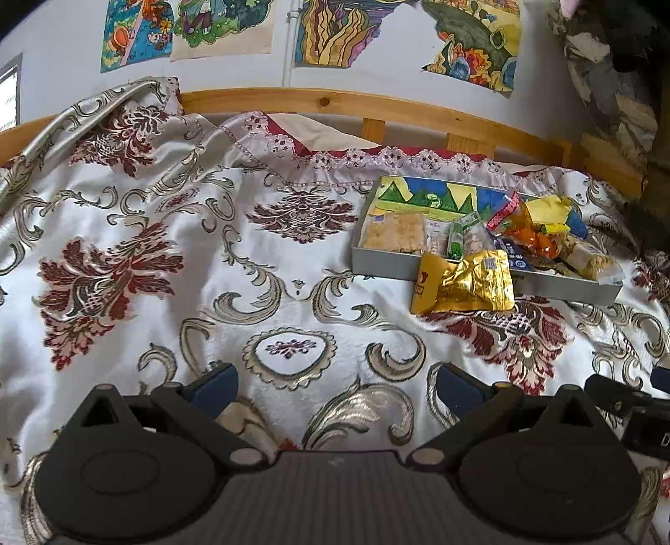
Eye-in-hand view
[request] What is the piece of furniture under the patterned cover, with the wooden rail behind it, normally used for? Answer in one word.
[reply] Sleeping
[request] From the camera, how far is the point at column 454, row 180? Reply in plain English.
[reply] The camera is 20.7 in from the point at column 454, row 180.
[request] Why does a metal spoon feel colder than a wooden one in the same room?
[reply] Metal conducts heat away from your hand faster than wood does.
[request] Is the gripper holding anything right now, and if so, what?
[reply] No, it's empty
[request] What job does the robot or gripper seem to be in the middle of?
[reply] Possibly picking up or sorting packaged items
